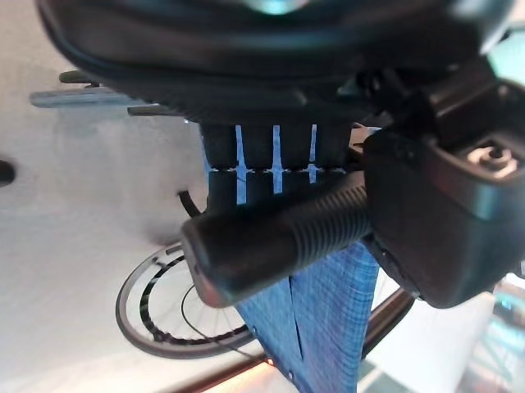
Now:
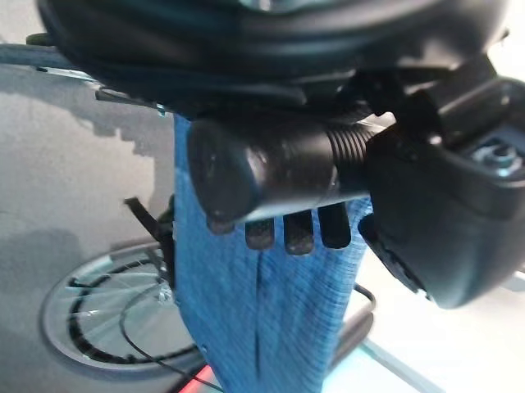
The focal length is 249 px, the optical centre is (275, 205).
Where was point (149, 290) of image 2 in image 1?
hidden
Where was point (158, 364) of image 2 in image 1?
[216, 344]
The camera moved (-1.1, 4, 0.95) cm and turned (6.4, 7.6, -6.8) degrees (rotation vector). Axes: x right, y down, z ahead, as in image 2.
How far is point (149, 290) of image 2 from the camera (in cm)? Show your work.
Same point in image 1: hidden, so can't triangulate
Estimated depth ≈ 65.4 cm
